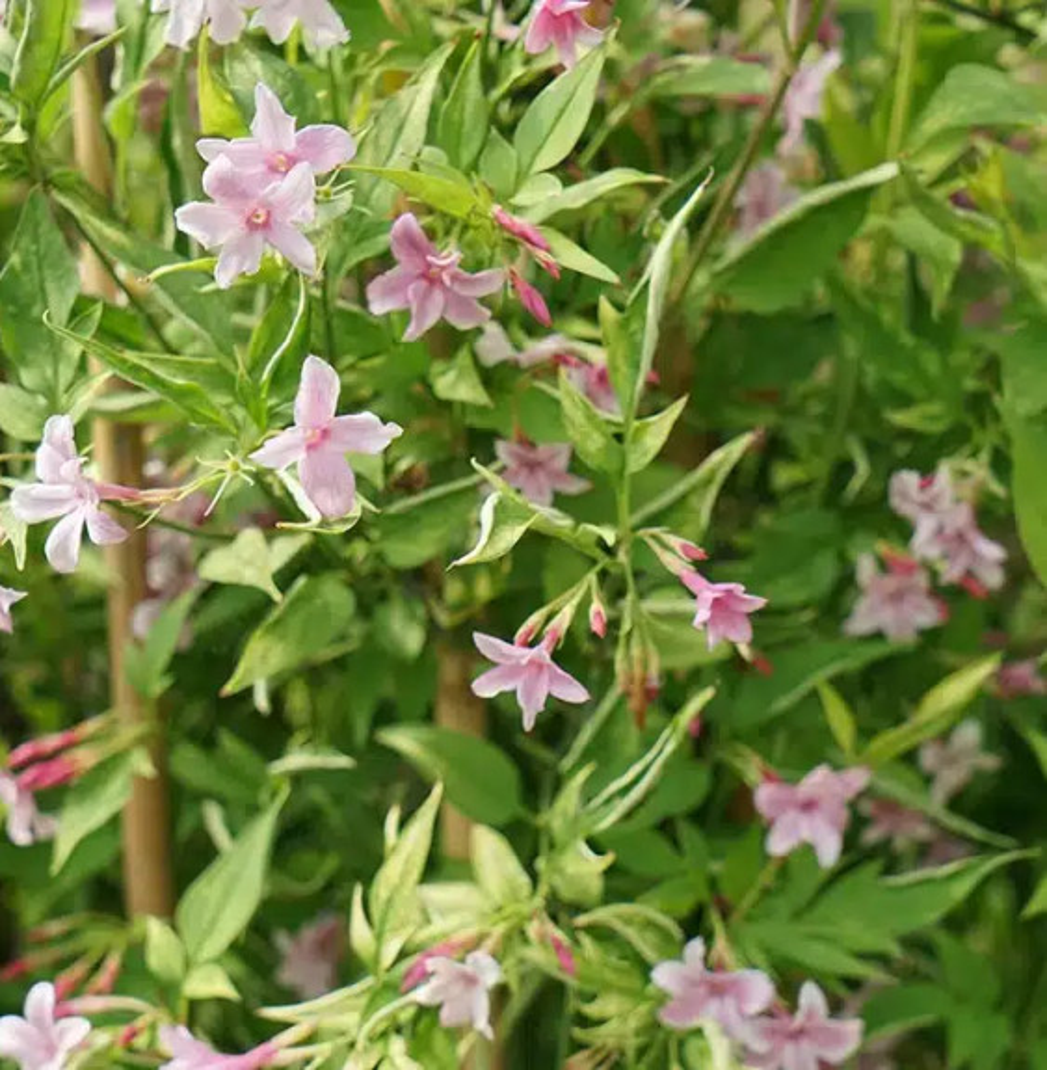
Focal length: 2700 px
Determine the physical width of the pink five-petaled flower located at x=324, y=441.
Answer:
2.1 cm
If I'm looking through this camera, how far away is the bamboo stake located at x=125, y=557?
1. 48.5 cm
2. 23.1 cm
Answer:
1
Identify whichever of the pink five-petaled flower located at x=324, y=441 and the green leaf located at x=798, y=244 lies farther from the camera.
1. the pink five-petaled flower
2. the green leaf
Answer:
2
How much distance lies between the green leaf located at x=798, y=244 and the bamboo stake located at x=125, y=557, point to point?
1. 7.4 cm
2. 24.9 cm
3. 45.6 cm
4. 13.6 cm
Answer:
4
